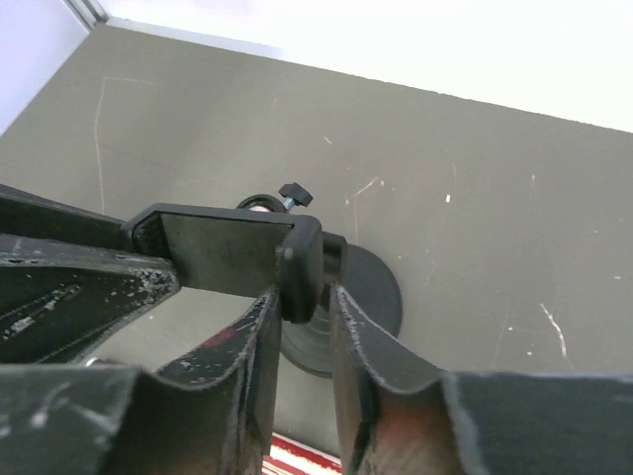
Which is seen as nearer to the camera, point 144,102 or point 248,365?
point 248,365

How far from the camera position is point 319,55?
0.457 metres

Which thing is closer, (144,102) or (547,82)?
(547,82)

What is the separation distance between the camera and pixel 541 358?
28.4cm

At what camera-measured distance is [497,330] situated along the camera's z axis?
298 millimetres

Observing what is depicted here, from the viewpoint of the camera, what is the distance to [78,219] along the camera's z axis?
148 mm

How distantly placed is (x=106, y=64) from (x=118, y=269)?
0.517 meters

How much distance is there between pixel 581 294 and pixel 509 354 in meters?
0.075

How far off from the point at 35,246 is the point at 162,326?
25.4 centimetres

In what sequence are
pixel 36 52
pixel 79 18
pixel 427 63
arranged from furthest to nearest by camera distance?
pixel 79 18, pixel 36 52, pixel 427 63

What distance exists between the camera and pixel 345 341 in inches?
3.74

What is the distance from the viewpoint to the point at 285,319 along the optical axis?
14.3cm

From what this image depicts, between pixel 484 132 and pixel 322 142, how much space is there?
0.159 metres

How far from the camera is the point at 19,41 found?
1.734 ft

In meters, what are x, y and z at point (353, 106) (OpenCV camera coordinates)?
(0.040, -0.144, 0.415)

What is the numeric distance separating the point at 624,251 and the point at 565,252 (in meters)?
0.043

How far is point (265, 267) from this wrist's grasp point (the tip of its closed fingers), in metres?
0.019

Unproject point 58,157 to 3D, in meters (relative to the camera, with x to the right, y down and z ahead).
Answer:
(-0.314, -0.101, 0.467)

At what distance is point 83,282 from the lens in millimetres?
124

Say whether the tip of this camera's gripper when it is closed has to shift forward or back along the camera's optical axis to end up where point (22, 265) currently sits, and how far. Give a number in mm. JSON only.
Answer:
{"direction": "back", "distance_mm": 40}

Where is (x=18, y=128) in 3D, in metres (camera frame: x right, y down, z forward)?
(-0.393, -0.148, 0.504)

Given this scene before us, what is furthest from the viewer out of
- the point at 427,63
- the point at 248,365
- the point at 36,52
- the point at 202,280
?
the point at 36,52

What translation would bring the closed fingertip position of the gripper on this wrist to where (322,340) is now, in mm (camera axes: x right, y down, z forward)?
(9, 58, 156)

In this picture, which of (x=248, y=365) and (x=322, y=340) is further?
(x=322, y=340)

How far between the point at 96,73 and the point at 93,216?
47.7 cm

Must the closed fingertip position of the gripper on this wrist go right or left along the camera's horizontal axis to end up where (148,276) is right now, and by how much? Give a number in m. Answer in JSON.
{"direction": "left", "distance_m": 0.057}

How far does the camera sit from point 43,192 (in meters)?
0.448
